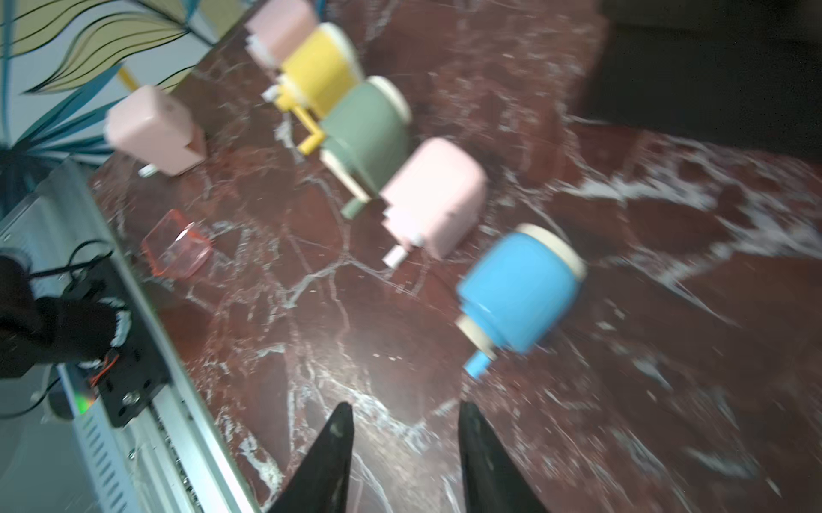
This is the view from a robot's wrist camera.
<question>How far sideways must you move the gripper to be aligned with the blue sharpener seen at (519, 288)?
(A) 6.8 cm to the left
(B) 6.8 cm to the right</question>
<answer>B</answer>
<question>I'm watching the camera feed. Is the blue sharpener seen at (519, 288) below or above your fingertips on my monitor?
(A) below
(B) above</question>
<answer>B</answer>
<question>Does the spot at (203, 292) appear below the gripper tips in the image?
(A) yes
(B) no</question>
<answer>B</answer>
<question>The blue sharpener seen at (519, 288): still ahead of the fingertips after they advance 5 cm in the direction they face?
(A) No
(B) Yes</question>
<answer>B</answer>
